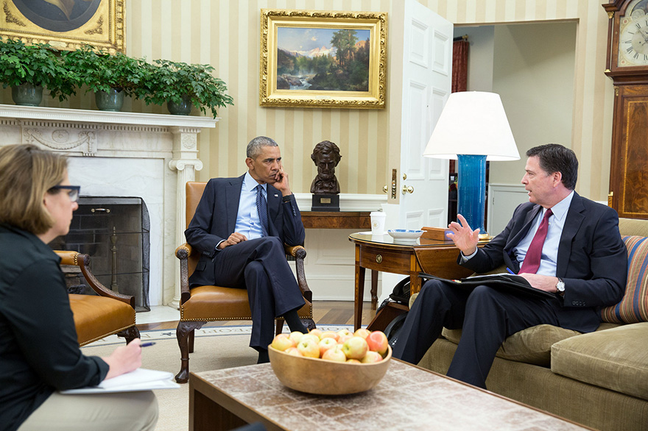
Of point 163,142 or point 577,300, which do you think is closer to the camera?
point 577,300

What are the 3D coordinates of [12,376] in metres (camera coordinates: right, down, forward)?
(-0.67, 0.35, 1.31)

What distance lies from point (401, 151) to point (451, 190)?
12.8ft

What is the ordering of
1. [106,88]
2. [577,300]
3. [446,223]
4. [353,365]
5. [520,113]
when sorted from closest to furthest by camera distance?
[353,365] < [577,300] < [106,88] < [446,223] < [520,113]

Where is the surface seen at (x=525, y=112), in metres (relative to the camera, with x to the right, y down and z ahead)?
(2.33, -1.20, 7.06)

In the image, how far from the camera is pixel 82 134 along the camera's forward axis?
14.9ft

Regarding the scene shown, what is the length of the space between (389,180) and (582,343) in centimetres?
238

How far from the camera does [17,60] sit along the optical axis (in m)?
3.93

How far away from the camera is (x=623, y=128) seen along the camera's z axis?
4.52 meters

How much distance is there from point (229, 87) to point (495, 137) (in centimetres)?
249

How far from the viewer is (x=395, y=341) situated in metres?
2.75

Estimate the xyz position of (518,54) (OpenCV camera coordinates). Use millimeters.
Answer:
(2273, -1894, 7148)

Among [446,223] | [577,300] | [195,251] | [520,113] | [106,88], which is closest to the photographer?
[577,300]

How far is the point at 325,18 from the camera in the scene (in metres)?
4.99

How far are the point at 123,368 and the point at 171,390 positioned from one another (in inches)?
61.1

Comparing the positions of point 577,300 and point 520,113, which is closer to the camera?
point 577,300

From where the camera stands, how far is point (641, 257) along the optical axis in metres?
2.48

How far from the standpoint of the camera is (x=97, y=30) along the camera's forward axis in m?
4.58

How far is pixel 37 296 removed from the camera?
127 cm

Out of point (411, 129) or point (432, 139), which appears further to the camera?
point (411, 129)

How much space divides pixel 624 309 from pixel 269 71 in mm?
3395

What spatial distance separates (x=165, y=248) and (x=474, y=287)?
119 inches

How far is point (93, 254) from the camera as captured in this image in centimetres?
473
